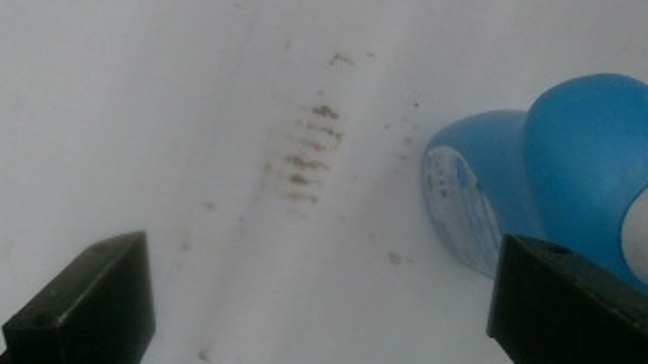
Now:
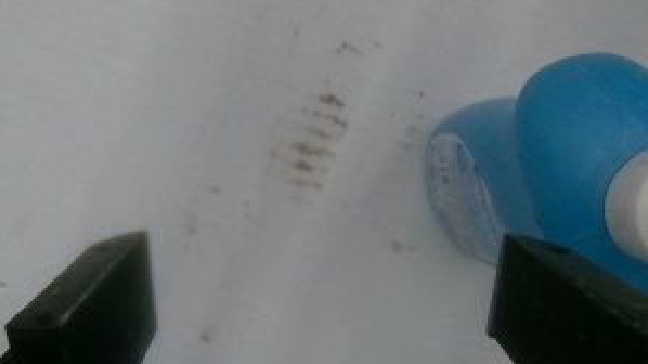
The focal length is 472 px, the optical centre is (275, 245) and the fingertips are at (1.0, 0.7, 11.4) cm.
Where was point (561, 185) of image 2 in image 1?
[574, 212]
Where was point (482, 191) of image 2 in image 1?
[485, 208]
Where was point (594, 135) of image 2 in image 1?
[607, 160]
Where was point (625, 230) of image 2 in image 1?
[644, 262]
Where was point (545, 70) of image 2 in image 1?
[554, 90]
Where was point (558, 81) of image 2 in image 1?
[567, 102]
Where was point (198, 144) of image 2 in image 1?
[188, 158]
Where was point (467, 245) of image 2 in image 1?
[466, 258]
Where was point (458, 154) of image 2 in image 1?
[458, 169]
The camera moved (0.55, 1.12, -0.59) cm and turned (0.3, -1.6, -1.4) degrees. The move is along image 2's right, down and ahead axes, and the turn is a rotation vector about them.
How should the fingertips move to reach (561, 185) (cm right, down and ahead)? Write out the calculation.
Match in image 1: (574, 212)
Lens distortion: small
Corrected for the turn = (574, 212) rotated by (-0.3, 1.6, 1.4) degrees = (593, 222)
Parallax in y = 222 − 185 = 37 px
Pixels from centre = 222 − 245 = -23 px
Depth = (focal length × move down − pixels from centre × move ahead) / parallax = (472 × 1.12 − (-23) × (-0.59)) / 37 = (528.64 − 13.57) / 37 = 515.07 / 37 = 13.9 cm
Right of the camera = (x − centre x) × depth / focal length = (561 − 275) × 13.9 / 472 = 8.4 cm
Down from the camera = (y − centre y) × depth / focal length = (185 − 245) × 13.9 / 472 = -1.8 cm
From the fingertips = (right, down, depth) − fingertips = (8.4, -1.8, 13.9) − (1.0, 0.7, 11.4) = (7.4, -2.5, 2.5) cm
Between the fingers? no
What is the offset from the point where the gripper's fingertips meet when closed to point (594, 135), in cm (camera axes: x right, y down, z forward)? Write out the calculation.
Match in image 1: (607, 160)
Lens distortion: small
Corrected for the turn = (607, 160) rotated by (-0.3, 1.6, 1.4) degrees = (629, 169)
Parallax in x = 629 − 594 = 35 px
Pixels from centre = 629 − 275 = 354 px
Depth = (focal length × move right − pixels from centre × move ahead) / parallax = (472 × 0.55 − 354 × (-0.59)) / 35 = (259.6 − (-208.86)) / 35 = 468.46 / 35 = 13.4 cm
Right of the camera ≈ 9.2 cm
Down from the camera ≈ -3.2 cm
From the fingertips = (right, down, depth) − fingertips = (9.2, -3.2, 13.4) − (1.0, 0.7, 11.4) = (8.2, -3.9, 2.0) cm
Between the fingers? no
